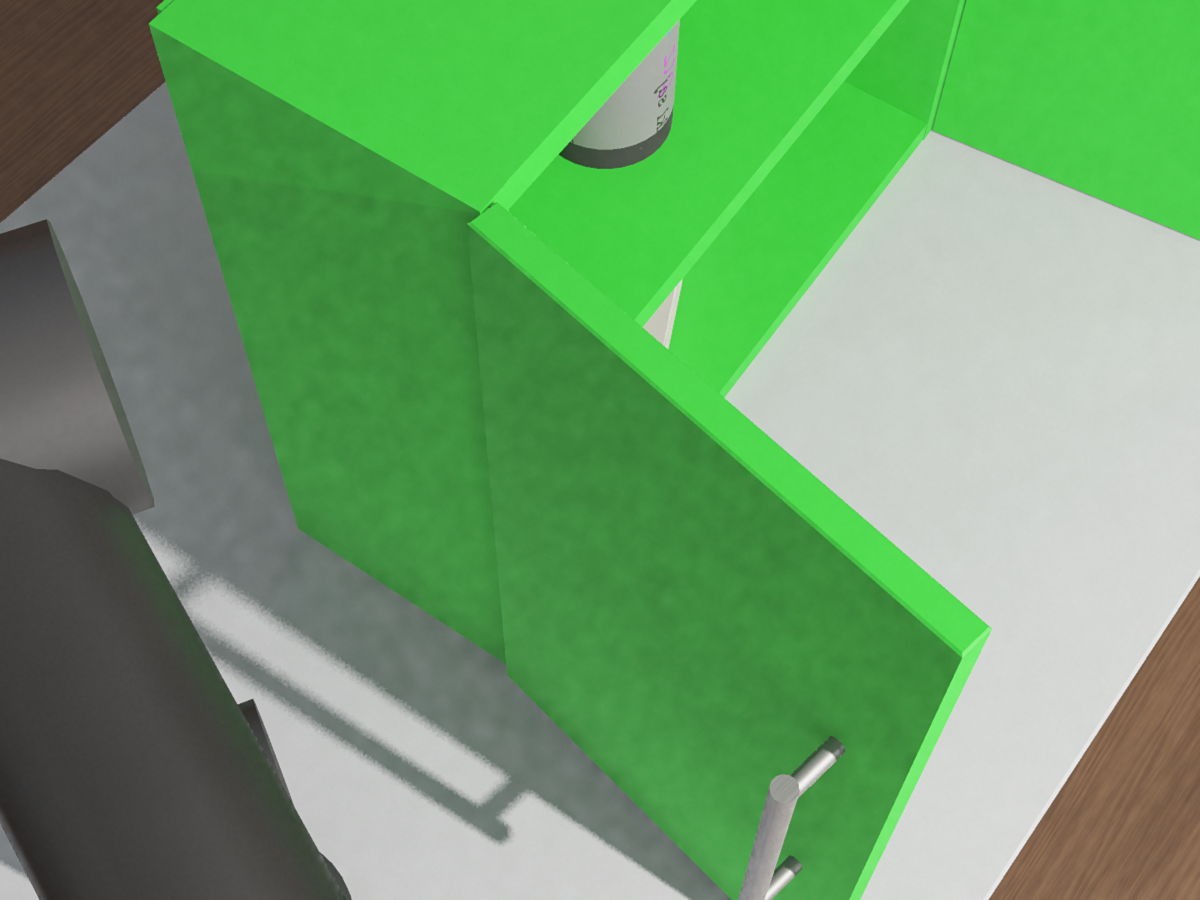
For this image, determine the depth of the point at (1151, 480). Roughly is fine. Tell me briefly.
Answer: About 103 cm.
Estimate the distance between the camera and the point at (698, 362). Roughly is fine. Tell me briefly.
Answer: Roughly 105 cm from the viewpoint.
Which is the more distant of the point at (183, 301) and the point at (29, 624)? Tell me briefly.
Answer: The point at (183, 301), it's more distant.
